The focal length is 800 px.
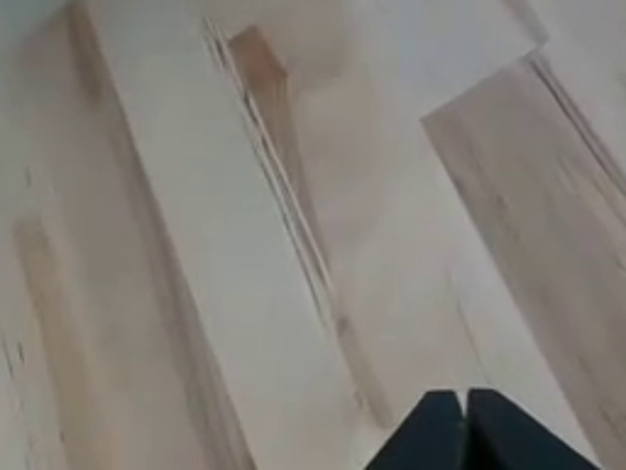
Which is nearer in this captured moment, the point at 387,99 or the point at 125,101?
the point at 387,99

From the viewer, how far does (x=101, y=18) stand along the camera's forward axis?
301 millimetres

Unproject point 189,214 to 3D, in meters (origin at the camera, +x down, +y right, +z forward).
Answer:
(-0.006, -0.039, 0.262)

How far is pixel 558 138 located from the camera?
21.4cm

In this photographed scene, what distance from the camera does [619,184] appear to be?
0.204 m

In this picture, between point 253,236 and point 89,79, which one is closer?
point 253,236

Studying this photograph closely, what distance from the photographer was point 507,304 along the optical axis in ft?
0.685

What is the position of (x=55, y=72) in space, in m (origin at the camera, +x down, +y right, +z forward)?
(-0.059, -0.093, 0.304)

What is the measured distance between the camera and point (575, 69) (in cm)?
21.7

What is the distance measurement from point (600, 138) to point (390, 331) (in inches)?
3.08

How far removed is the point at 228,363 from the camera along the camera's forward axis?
0.241m

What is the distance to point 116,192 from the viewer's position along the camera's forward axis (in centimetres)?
27.7

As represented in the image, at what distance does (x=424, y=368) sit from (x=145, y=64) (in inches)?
5.83

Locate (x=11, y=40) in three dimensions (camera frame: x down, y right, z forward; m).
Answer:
(-0.073, -0.114, 0.318)

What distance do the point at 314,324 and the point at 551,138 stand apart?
0.281ft

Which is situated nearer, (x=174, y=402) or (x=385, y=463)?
(x=385, y=463)

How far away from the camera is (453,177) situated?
0.225 m

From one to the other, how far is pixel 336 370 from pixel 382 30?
10.5 cm

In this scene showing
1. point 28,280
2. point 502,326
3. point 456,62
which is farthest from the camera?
point 28,280

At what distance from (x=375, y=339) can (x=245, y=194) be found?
2.55 inches

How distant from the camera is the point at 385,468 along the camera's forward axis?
0.255 ft

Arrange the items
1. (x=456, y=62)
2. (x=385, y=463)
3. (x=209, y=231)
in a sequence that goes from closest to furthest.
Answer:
(x=385, y=463) < (x=456, y=62) < (x=209, y=231)

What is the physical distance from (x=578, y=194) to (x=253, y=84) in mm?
112
